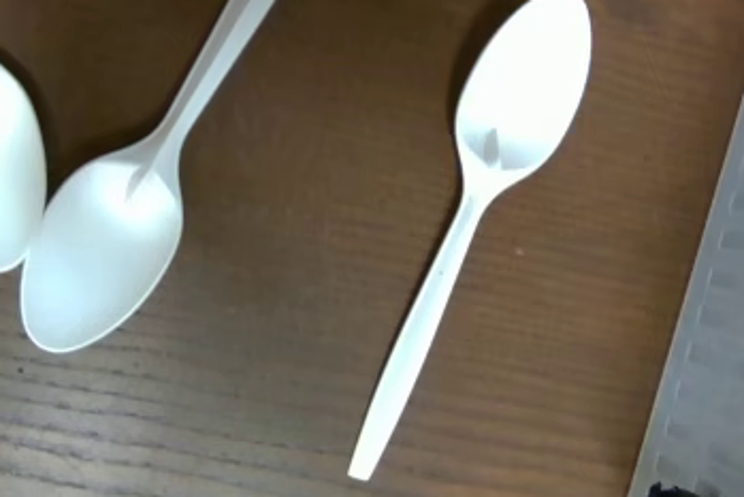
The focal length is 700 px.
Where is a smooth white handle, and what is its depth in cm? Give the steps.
Pixel: (433, 299)
Edge pixels: (356, 478), (474, 197)
Apparent size = sqrt((474 - 356)^2 + (478 - 197)^2) = 305 px
Real size: about 10.2 cm
Depth = focal length * real size / apparent size = 700 * 10.2 / 305 = 23.4 cm
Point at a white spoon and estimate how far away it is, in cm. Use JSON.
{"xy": [527, 79], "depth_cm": 21.8}
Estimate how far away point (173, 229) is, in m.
0.20
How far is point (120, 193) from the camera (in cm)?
19.8
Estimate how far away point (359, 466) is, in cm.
23.6
